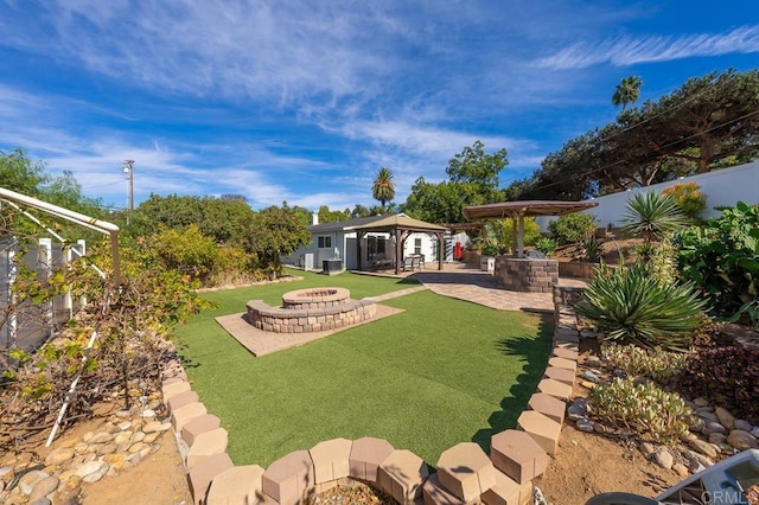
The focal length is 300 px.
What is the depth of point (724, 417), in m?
2.625
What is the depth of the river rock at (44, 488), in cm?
227.1
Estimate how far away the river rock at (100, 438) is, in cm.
289.3
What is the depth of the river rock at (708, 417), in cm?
269.1
